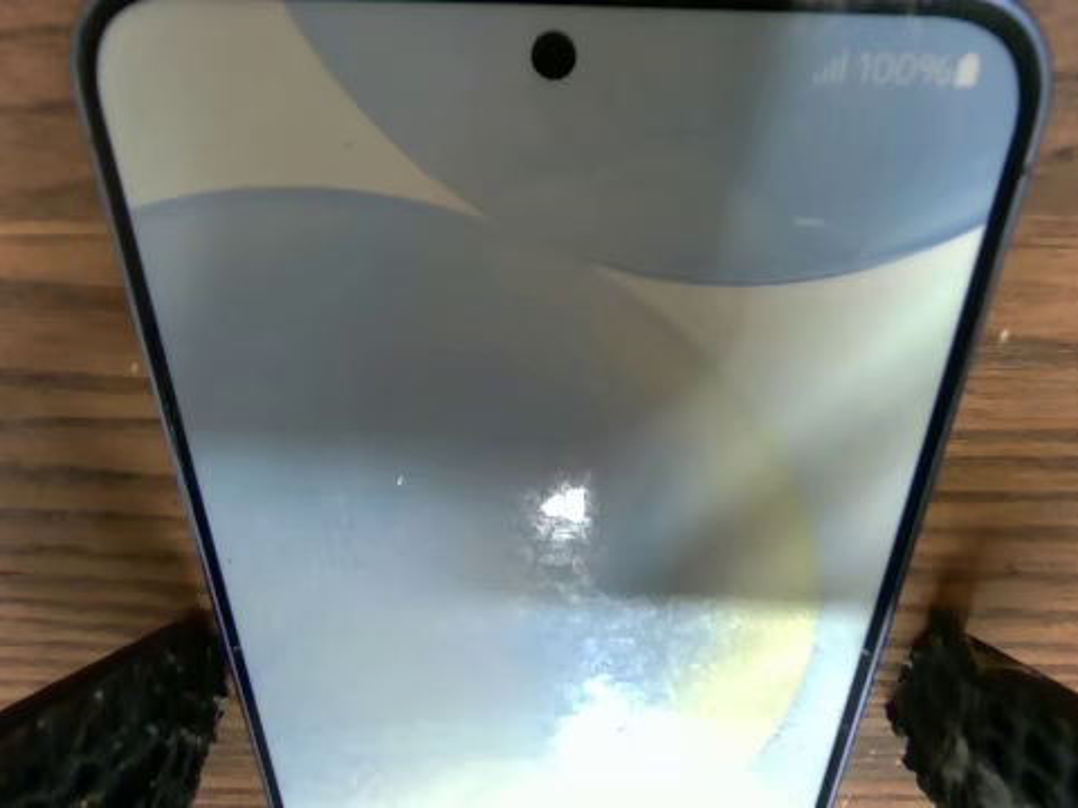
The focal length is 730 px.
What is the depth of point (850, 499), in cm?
8.2
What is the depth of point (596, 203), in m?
0.07
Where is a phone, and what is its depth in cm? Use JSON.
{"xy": [560, 250], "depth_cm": 6.7}
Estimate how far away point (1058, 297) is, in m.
0.07
